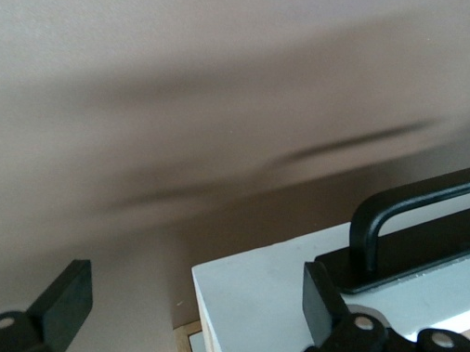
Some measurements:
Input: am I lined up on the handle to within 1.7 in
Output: no
